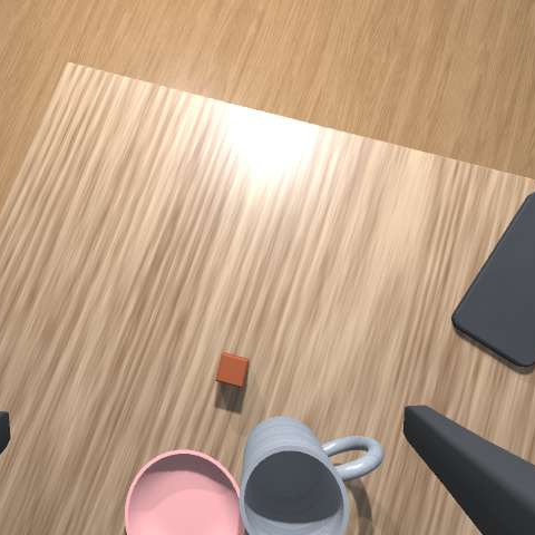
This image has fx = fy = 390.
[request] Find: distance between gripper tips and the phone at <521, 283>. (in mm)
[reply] My estimate: 350 mm.
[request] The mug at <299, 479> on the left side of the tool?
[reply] no
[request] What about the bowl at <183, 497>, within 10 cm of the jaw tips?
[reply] no
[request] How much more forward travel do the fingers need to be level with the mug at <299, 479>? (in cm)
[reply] Estimated 21.0 cm.
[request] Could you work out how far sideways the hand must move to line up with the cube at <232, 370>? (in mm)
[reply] 21 mm right to line up with the cube at <232, 370>.
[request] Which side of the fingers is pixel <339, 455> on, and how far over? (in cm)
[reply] Just about 11.0 cm right.
